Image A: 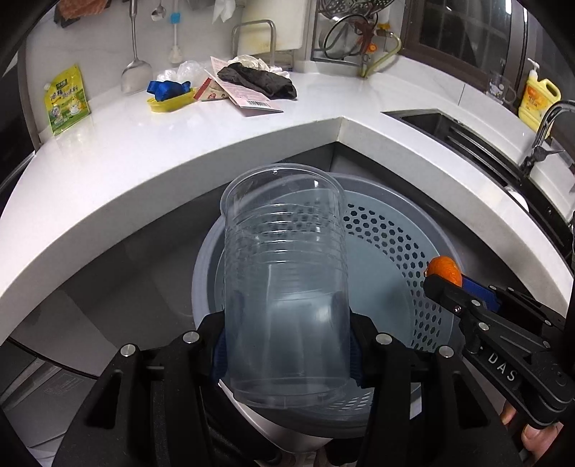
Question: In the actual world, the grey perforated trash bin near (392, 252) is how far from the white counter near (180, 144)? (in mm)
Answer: about 284 mm

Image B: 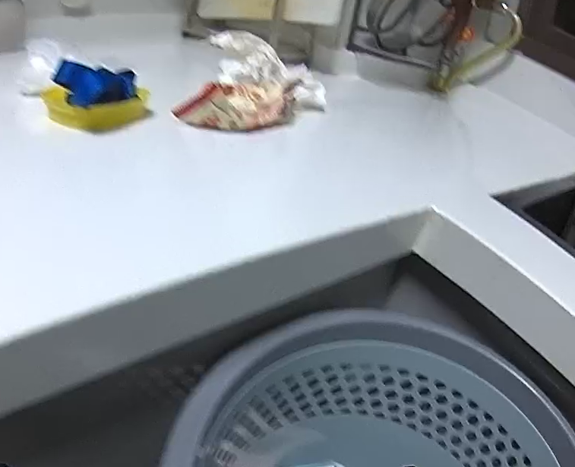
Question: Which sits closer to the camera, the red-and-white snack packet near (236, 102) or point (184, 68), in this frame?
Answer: the red-and-white snack packet near (236, 102)

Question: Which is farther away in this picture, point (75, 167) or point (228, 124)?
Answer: point (228, 124)

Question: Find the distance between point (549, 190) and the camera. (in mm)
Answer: about 478 mm

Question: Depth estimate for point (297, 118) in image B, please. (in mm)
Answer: about 402 mm

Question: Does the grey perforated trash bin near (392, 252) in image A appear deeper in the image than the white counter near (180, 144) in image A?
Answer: yes

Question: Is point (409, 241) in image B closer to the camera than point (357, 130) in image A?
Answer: no

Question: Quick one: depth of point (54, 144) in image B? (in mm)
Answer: about 264 mm

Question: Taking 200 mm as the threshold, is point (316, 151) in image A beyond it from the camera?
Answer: yes

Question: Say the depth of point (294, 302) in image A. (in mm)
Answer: about 83 mm

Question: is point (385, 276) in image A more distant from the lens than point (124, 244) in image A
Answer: yes

